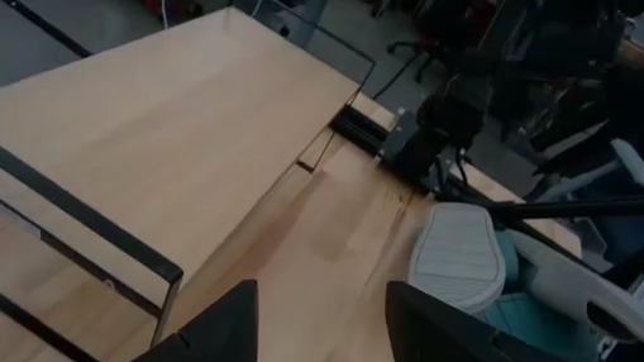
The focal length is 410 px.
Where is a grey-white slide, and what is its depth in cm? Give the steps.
Location: (456, 271)
Opposite edges: (418, 236), (506, 274)
Size in pixels = sqrt((506 - 418)**2 + (274 - 236)**2) = 96 px
Physical size ~ 11.2 cm
Distance = focal length * physical size / size in pixels = 410 * 11.2 / 96 = 47.8 cm
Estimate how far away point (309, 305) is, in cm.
46.5
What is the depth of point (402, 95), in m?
3.064
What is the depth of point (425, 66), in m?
3.623
